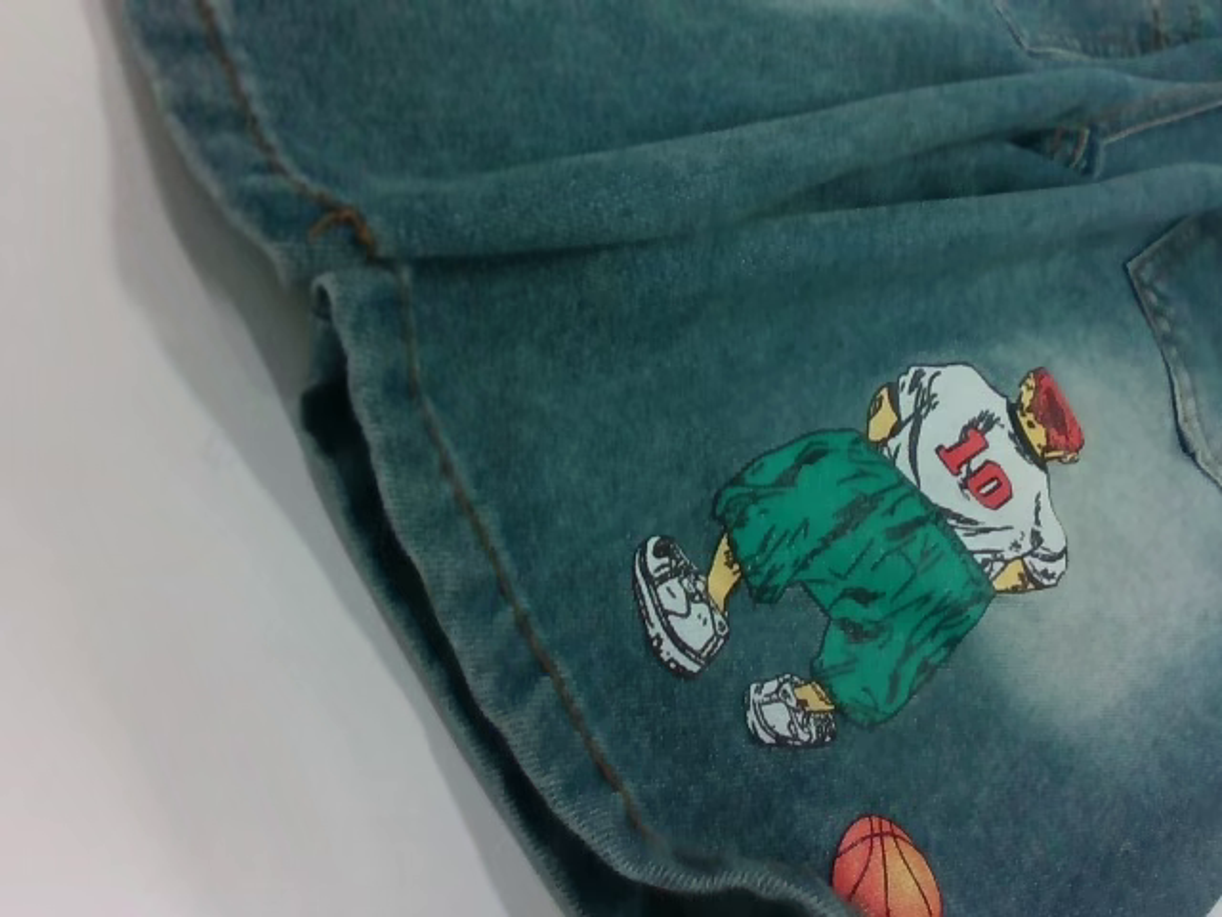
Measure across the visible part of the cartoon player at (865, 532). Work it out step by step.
Physical size ≈ 5.6 cm
Opposite edges: (798, 440), (952, 649)
Size in the image = √((952 − 798)² + (649 − 440)²) = 260 px
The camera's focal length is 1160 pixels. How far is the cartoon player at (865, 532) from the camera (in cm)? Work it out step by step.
Distance = focal length × physical size / size in the image = 1160 × 5.6 / 260 = 25.0 cm
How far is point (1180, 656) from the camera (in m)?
0.30
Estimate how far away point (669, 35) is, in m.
0.26
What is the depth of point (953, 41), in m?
0.33
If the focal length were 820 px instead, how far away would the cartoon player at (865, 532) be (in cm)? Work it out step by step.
Distance = focal length × physical size / size in the image = 820 × 5.6 / 260 = 17.7 cm
